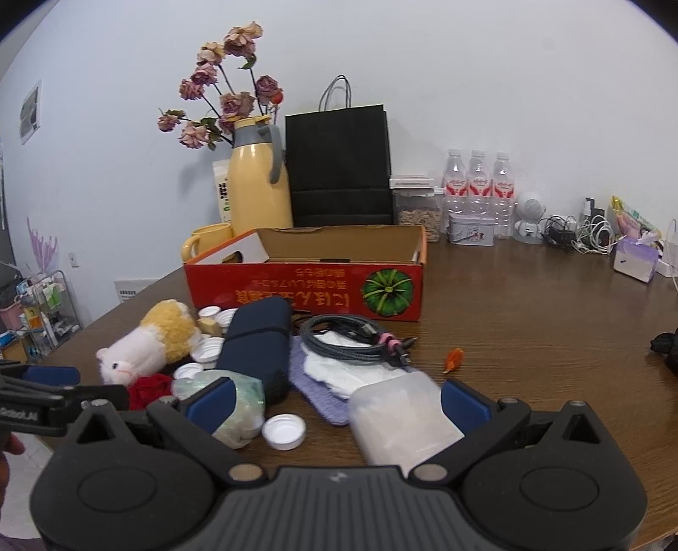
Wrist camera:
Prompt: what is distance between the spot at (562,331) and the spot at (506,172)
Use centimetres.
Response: 52.4 centimetres.

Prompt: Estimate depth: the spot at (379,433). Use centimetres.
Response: 17.3 centimetres.

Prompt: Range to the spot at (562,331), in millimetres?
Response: 311 millimetres.

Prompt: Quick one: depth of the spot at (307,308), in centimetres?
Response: 38.6 centimetres.

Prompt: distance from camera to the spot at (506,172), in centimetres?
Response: 65.8 centimetres.

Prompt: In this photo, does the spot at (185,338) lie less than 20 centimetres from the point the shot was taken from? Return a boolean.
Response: False

